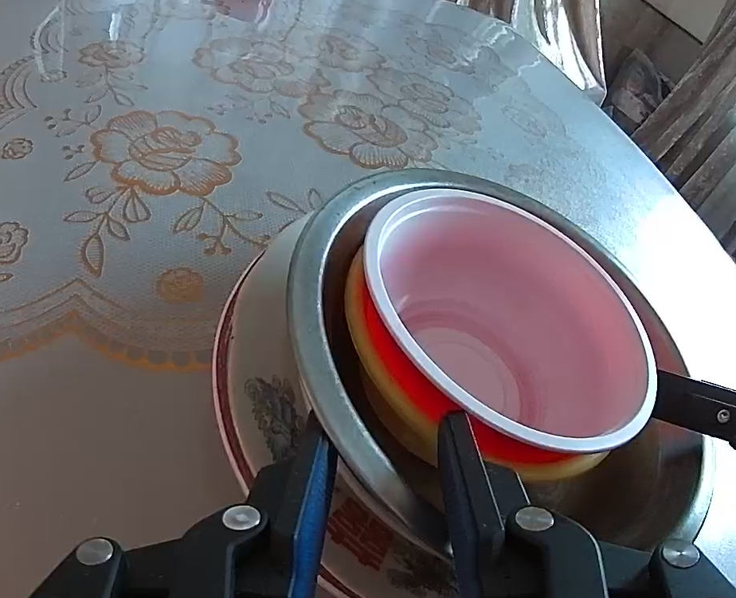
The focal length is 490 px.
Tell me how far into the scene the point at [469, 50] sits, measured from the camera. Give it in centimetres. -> About 60.1 centimetres.
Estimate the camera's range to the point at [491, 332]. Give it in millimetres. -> It's about 194 millimetres away.
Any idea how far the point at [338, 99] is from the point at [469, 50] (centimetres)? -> That's roughly 33.5 centimetres.
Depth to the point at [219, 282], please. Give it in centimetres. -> Estimated at 21.6 centimetres.
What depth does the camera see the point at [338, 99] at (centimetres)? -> Looks like 37.0 centimetres.
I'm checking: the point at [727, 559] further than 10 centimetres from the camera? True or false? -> true
